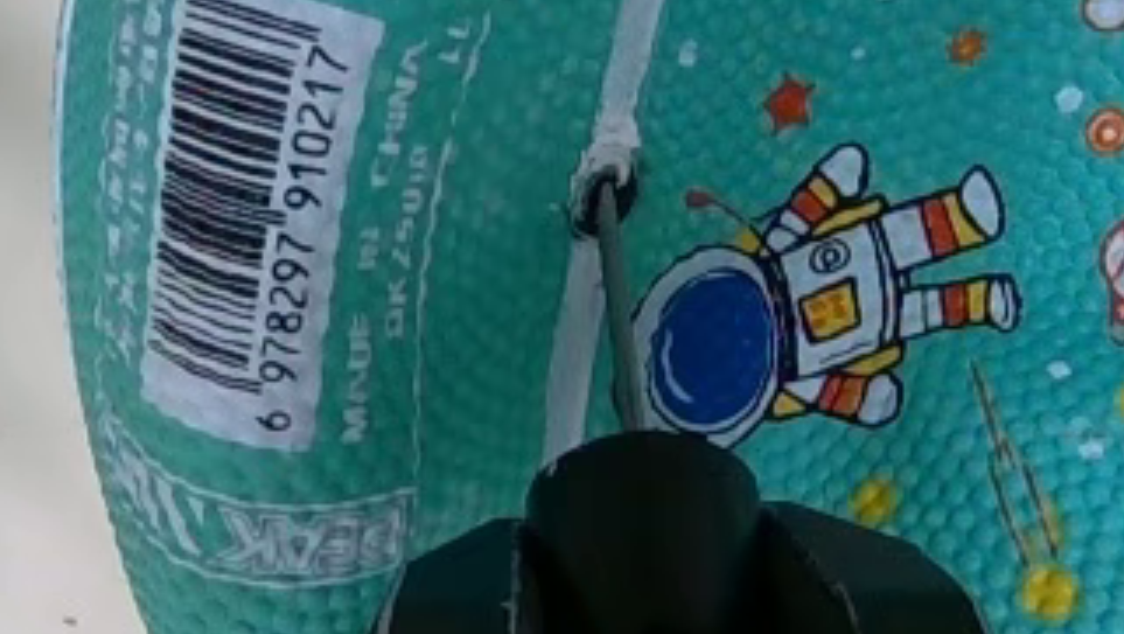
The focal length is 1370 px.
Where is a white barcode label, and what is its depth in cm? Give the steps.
Position in the image: (246, 166)
Edges: (159, 196), (338, 226)
Apparent size = √((338 − 159)² + (226 − 196)²) = 181 px
True size ≈ 1.3 cm
Distance = focal length × true size / apparent size = 1370 × 1.3 / 181 = 9.8 cm
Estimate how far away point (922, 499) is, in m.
0.117
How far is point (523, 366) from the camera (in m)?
0.118
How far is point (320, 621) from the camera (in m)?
0.110
